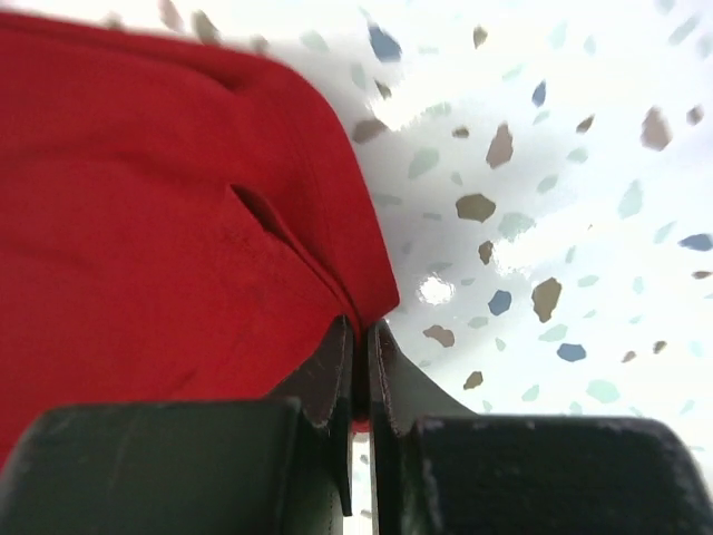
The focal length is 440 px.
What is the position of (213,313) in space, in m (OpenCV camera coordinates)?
(-0.097, 0.025, 0.280)

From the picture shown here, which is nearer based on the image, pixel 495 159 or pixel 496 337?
pixel 495 159

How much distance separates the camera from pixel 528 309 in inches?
9.96

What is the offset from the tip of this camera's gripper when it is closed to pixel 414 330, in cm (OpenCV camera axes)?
(3.2, 1.7, 12.1)

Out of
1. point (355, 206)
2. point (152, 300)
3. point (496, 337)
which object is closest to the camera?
point (355, 206)

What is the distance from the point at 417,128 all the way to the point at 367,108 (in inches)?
1.17

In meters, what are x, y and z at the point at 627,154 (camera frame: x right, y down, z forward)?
(0.134, -0.061, 0.221)

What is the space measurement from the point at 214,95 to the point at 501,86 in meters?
0.151

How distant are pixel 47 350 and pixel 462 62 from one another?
347mm

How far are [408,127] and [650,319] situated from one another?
0.560ft

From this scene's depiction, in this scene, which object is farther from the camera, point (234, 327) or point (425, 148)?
point (234, 327)

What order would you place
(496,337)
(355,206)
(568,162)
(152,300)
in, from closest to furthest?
1. (355,206)
2. (568,162)
3. (496,337)
4. (152,300)

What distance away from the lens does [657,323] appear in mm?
241

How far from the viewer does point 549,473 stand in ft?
0.100

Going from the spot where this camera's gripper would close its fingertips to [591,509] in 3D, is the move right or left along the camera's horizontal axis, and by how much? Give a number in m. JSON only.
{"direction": "right", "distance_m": 0.016}

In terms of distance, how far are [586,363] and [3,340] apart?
40.9cm

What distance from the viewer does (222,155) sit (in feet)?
0.802

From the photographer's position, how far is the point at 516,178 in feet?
0.770

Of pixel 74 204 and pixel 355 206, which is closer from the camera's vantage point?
pixel 355 206

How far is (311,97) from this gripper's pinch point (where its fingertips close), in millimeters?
124

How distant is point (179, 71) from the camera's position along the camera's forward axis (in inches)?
9.37

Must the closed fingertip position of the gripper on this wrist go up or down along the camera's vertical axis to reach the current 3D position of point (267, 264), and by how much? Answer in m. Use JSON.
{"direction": "up", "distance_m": 0.023}

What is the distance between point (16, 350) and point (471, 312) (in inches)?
13.24

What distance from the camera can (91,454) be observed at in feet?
0.103

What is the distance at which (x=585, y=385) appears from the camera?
25.9cm

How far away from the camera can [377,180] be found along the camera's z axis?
0.249m

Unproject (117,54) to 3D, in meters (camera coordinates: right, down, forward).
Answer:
(-0.142, -0.126, 0.247)
